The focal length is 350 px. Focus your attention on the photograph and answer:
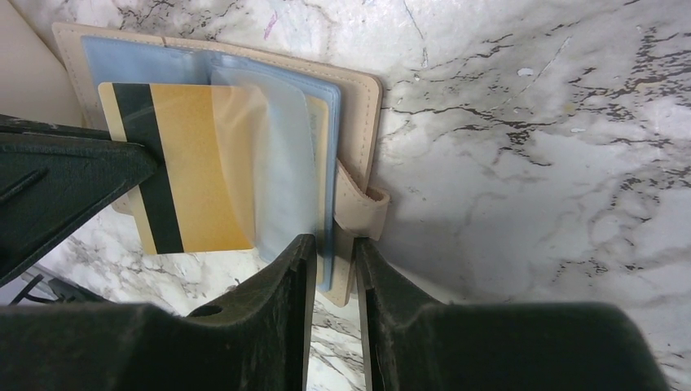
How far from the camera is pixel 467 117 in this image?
0.352 feet

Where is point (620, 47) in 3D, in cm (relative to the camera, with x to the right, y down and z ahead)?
(6.4, -3.5, 8.2)

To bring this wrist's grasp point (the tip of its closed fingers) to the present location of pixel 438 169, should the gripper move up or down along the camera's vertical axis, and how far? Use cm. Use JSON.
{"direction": "up", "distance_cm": 2.8}

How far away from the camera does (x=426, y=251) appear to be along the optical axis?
0.14m

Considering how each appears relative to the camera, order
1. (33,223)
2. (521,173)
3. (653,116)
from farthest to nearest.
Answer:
(33,223) > (521,173) > (653,116)

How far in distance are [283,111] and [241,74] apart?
0.03 meters

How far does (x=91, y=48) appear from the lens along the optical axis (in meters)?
0.16

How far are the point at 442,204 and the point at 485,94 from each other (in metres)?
0.04

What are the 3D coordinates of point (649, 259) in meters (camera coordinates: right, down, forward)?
(0.084, 0.017, 0.097)

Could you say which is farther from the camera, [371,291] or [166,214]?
[166,214]

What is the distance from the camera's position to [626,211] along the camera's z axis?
0.10m

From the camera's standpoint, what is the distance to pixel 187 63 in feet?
0.48

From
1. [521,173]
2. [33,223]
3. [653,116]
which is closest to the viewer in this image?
[653,116]

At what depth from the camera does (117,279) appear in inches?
13.88

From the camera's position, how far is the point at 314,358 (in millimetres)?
212

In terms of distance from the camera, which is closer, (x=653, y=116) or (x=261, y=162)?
(x=653, y=116)

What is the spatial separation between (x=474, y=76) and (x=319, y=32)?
0.06 m

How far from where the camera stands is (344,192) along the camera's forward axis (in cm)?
13.6

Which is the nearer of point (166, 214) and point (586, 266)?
point (586, 266)

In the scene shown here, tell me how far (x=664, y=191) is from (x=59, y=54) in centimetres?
31.1

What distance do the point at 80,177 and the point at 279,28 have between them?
0.10 m

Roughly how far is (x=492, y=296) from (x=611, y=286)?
36mm

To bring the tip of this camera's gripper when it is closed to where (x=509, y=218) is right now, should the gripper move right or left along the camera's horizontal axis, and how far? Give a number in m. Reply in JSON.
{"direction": "right", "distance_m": 0.057}

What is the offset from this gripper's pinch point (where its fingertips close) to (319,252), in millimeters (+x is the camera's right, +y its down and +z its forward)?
(-7, 5, 6)

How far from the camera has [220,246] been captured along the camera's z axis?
174 mm

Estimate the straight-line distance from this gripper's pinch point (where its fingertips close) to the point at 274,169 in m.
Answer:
0.04

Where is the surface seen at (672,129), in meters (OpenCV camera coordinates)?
(0.077, -0.016, 0.083)
